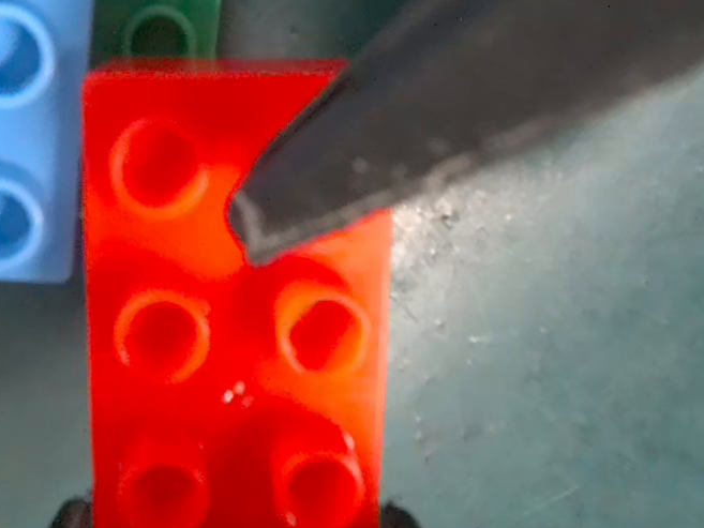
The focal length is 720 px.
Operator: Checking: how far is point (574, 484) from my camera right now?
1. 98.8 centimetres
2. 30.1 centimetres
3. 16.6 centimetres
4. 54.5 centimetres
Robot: 3
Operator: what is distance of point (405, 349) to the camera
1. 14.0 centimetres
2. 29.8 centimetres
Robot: 1
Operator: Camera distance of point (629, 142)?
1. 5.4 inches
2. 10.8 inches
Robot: 1
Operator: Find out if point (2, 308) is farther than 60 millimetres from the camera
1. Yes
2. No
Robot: 1
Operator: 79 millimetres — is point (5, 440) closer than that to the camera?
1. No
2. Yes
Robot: 1
